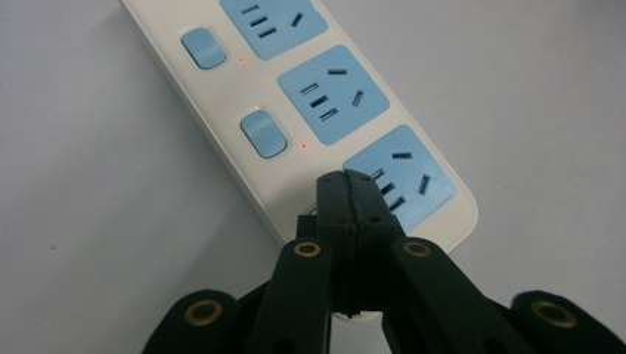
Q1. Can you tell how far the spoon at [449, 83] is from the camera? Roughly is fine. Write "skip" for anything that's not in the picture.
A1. skip

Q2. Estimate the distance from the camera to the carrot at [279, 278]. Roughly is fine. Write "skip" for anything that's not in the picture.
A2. skip

